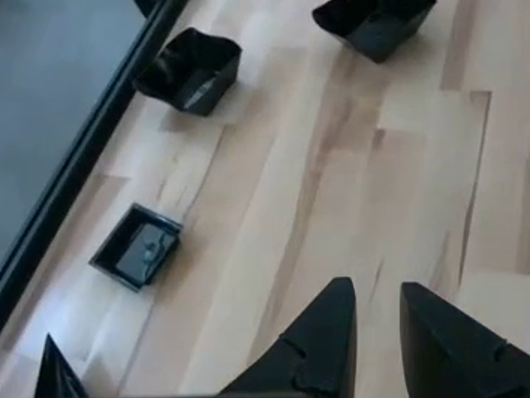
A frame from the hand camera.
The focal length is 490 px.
Q: Would a move to the left bring the gripper in line with the black square mini plate at pixel 141,243?
A: yep
Q: If the end effector travels 420 mm straight along where it's pointed, does it stop short of the black square mini plate at pixel 141,243?
A: nope
